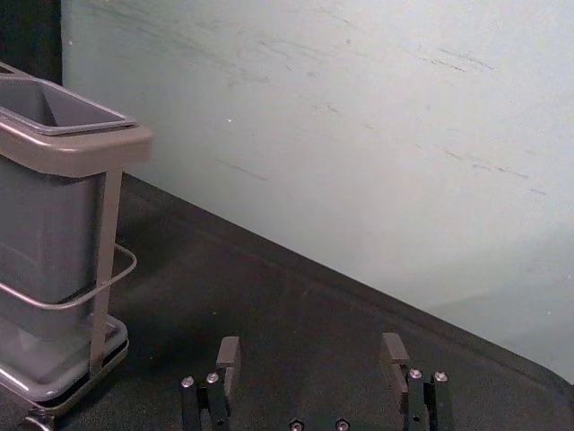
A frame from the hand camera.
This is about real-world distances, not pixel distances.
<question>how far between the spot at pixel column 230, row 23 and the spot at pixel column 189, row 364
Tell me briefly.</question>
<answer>Close to 60.9 centimetres.</answer>
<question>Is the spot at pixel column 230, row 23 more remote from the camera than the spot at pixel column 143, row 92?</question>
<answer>no</answer>
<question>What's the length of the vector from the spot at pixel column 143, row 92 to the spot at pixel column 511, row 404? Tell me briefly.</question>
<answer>About 80.2 centimetres, straight-line.</answer>
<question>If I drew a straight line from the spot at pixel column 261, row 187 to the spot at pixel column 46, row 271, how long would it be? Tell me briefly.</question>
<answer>58.9 centimetres</answer>
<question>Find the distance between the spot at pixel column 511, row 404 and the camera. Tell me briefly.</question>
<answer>About 32.6 centimetres from the camera.</answer>
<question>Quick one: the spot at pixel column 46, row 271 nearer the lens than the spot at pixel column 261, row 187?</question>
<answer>yes</answer>
